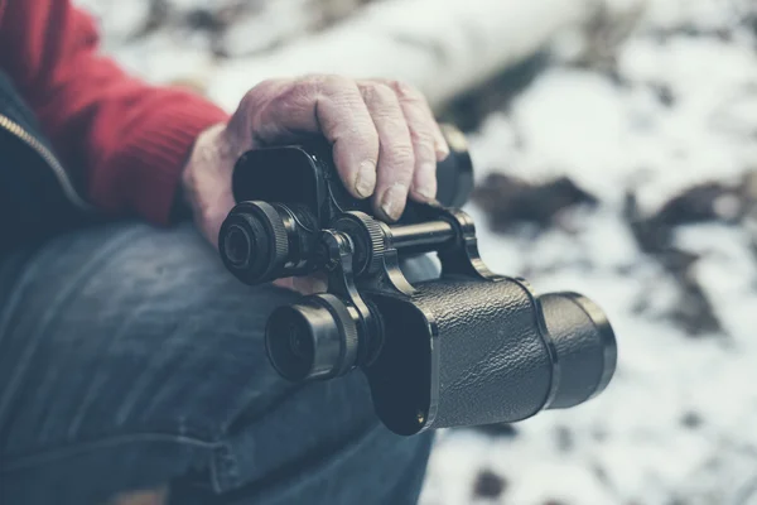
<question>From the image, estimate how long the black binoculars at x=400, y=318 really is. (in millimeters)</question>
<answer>around 180 millimeters</answer>
